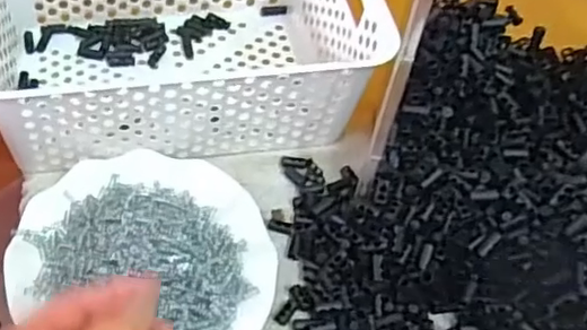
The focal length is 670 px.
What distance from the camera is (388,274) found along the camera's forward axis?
48.3cm

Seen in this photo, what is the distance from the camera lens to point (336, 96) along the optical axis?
50.7 cm

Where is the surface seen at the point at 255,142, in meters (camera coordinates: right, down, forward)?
(-0.032, -0.018, 0.546)

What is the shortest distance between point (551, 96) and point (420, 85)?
0.121 m

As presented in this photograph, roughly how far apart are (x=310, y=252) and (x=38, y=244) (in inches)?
7.77

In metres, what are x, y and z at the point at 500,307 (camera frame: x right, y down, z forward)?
(0.131, 0.093, 0.480)

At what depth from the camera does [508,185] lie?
0.492m

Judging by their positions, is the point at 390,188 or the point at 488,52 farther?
the point at 488,52

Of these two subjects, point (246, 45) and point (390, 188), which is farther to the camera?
point (246, 45)

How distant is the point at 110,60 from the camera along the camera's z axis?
592 mm

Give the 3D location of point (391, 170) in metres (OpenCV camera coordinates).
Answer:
(0.065, 0.003, 0.494)

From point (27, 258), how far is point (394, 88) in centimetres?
27.2

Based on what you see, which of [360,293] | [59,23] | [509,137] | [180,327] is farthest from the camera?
[59,23]

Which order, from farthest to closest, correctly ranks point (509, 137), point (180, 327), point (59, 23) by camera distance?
point (59, 23) → point (509, 137) → point (180, 327)

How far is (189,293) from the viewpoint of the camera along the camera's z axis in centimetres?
43.9

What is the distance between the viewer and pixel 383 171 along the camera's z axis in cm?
48.9

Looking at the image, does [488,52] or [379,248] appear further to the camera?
[488,52]

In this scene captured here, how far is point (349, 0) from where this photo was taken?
1.825 ft

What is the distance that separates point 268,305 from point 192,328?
55 mm

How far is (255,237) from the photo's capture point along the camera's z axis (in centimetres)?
48.9

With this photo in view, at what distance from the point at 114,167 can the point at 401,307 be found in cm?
23.0

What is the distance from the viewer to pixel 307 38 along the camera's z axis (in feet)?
2.082

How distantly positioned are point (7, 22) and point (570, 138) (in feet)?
1.548
